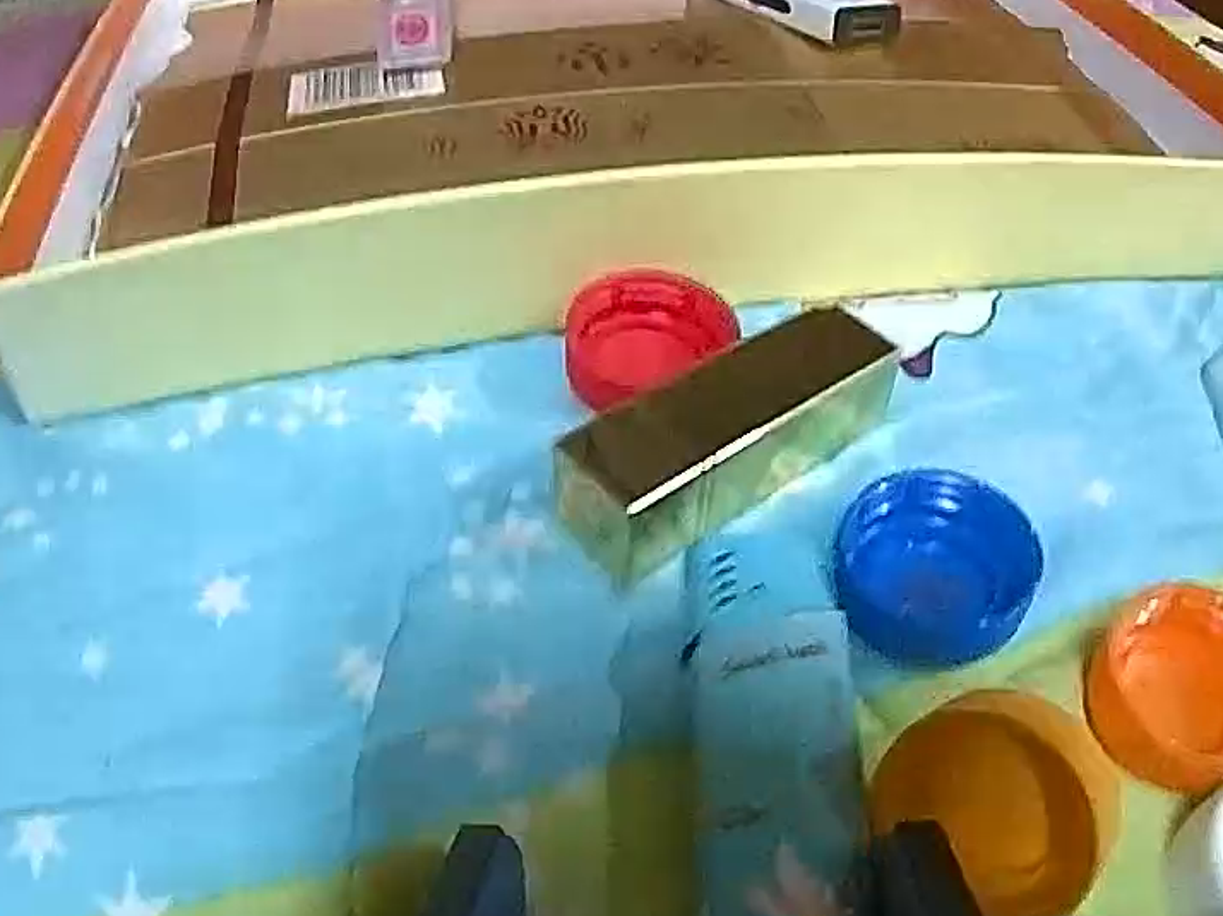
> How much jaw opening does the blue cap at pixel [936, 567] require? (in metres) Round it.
0.03 metres.
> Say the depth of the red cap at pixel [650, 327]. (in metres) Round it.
0.18 metres.
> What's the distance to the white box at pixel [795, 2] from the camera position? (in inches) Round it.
11 inches.
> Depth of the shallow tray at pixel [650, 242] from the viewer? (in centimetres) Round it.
18 centimetres.
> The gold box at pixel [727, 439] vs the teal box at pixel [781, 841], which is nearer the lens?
The teal box.
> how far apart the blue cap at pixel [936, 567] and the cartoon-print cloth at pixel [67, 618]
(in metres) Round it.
0.14 metres.
